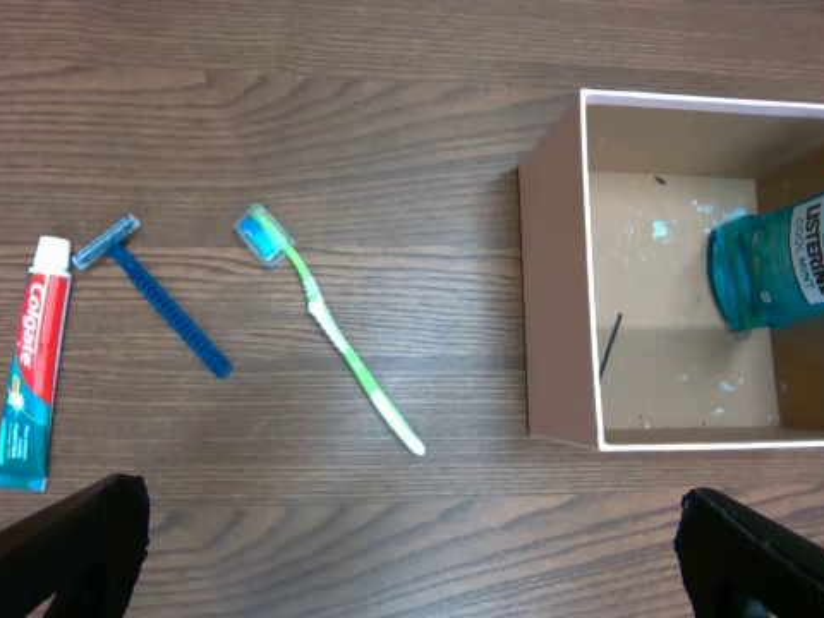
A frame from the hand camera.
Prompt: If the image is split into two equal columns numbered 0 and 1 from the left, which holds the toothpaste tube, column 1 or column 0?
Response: Column 0.

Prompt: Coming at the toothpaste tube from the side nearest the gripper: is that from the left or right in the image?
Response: Right.

